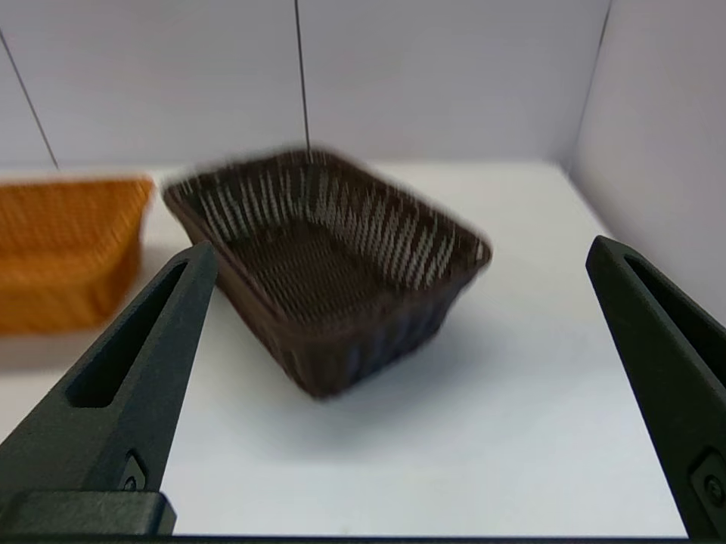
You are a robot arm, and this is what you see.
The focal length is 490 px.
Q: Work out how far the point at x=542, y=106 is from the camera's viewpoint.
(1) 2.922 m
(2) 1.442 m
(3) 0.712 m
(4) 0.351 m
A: (3)
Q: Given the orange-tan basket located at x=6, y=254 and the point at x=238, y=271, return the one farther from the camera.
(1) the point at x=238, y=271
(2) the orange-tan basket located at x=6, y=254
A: (2)
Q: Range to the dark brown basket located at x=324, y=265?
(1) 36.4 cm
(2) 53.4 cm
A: (2)
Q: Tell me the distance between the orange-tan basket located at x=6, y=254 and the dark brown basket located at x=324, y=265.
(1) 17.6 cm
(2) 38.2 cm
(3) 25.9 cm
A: (2)
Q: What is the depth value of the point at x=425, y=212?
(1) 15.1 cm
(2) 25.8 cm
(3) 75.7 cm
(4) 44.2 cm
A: (4)
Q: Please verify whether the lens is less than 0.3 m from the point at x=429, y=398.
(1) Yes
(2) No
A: (2)
